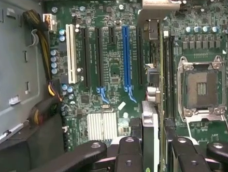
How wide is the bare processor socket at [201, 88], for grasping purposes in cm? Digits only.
7.7
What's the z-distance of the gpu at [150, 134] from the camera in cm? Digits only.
12.9
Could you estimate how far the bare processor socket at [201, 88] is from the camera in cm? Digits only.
32.0
